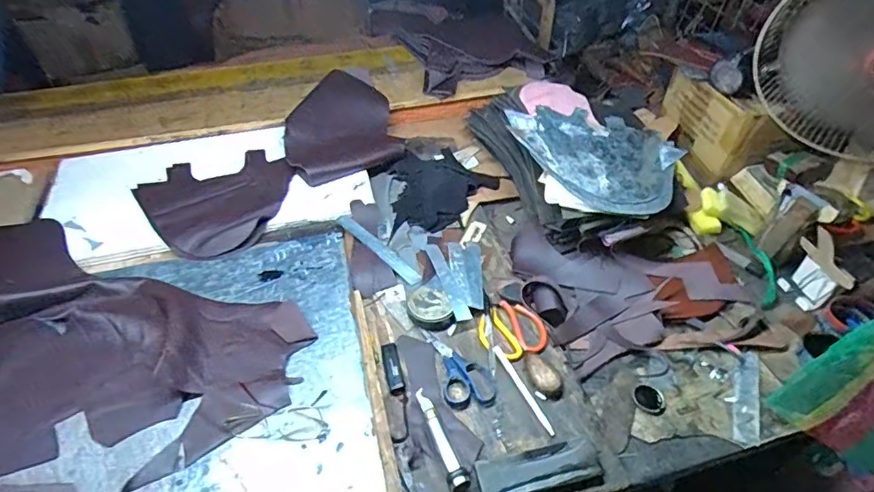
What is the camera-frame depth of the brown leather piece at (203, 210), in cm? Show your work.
Edges: (137, 202), (295, 172)
Real span across the line of sight ≈ 30.7 cm
Span in pixels = √((295 − 137)² + (202 − 172)²) = 161 px
Focal length ≈ 530 px
Depth = focal length × real span / span in pixels = 530 × 30.7 / 161 = 101.1 cm
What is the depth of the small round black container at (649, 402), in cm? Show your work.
Edges: (633, 400), (664, 400)
Real span across the line of sight ≈ 4.4 cm
Span in pixels = 664 − 633 = 31 px
Depth = focal length × real span / span in pixels = 530 × 4.4 / 31 = 75.2 cm
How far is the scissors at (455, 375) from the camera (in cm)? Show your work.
Edges: (431, 332), (455, 409)
Real span across the line of sight ≈ 11.6 cm
Span in pixels = √((455 − 431)² + (409 − 332)²) = 81 px
Depth = focal length × real span / span in pixels = 530 × 11.6 / 81 = 75.9 cm
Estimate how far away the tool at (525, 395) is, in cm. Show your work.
Edges: (495, 346), (554, 436)
Real span across the line of sight ≈ 14.9 cm
Span in pixels = √((554 − 495)² + (436 − 346)²) = 108 px
Depth = focal length × real span / span in pixels = 530 × 14.9 / 108 = 73.1 cm
